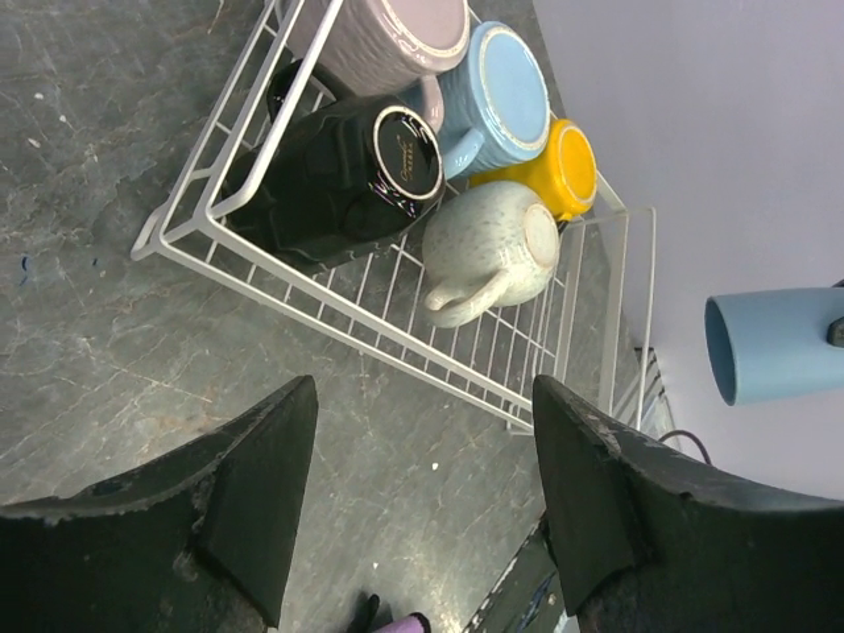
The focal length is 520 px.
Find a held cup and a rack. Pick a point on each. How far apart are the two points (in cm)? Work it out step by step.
Held cup: pixel (778, 346), depth ≈ 31.6 cm
Rack: pixel (397, 310), depth ≈ 45.0 cm
Difference across the image ≈ 24.6 cm
Depth difference = 45.0 − 31.6 = 13.4 cm
Straight-line distance = √(difference across the image² + depth difference²) = √(24.6² + 13.4²) = 28.0 cm
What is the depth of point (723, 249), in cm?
72.5
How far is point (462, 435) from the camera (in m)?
0.494
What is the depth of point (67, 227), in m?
0.277
